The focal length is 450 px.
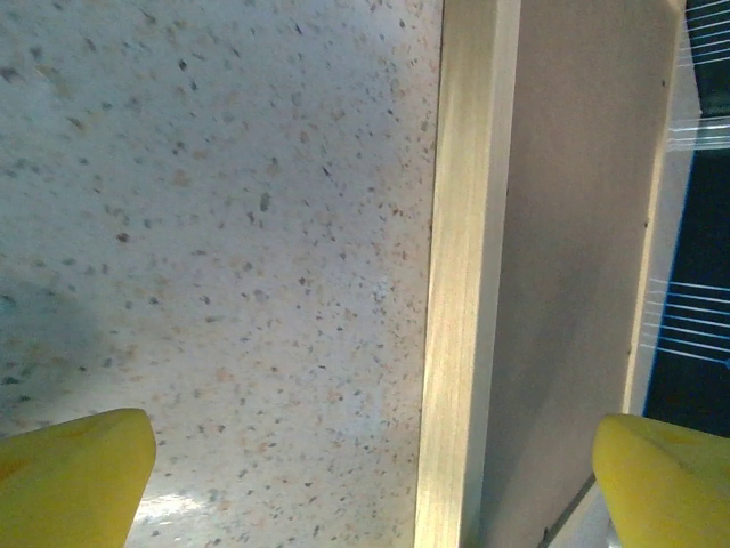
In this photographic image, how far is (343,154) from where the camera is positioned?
153 mm

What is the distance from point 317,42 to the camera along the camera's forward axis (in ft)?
0.455

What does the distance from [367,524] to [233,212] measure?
0.480 feet

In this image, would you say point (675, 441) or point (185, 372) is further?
point (185, 372)

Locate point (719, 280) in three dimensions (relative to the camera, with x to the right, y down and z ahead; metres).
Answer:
(0.554, 0.011, 0.686)

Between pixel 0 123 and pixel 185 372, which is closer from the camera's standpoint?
pixel 0 123

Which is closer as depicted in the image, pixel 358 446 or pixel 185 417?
pixel 185 417

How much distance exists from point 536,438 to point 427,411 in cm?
10.9

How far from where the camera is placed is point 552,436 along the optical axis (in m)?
0.292

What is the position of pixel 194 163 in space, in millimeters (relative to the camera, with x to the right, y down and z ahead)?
(-44, -28, 115)

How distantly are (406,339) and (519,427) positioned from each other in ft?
0.349

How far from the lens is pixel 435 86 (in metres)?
0.185

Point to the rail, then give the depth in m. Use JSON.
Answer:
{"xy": [468, 285], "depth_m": 0.180}

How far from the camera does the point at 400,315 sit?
188mm

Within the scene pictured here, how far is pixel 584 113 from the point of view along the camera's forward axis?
0.264 meters

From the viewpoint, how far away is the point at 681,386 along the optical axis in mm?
688

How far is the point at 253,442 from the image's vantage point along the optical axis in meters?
0.141

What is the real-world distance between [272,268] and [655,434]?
0.104 m
